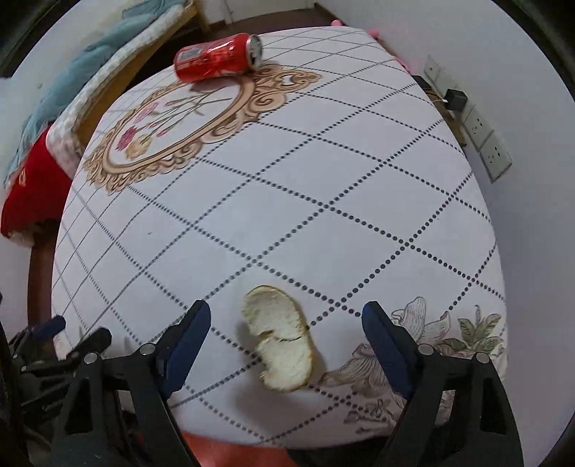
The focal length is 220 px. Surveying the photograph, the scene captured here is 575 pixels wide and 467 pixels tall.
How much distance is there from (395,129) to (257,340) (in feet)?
0.660

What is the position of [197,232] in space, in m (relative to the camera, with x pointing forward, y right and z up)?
(0.161, -0.068, 0.009)

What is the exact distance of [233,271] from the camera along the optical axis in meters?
0.148

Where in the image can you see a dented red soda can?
(219, 58)

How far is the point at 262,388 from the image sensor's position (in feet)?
0.401

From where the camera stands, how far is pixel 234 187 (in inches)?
6.57

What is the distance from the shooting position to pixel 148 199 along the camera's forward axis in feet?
0.600

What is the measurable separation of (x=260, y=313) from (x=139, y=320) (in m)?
0.113

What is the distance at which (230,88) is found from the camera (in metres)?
0.213

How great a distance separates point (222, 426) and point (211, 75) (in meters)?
0.353

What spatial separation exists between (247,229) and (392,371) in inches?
4.94

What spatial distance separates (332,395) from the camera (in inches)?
4.49

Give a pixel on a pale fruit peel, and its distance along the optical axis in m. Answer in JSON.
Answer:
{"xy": [278, 342], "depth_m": 0.121}

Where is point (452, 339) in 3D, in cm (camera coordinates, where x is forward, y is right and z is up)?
(10.8, 11.3, -6.4)

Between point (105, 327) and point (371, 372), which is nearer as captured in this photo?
point (371, 372)

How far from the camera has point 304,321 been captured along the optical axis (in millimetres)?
130

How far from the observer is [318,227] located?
14.7cm

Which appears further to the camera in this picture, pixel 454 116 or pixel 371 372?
pixel 454 116
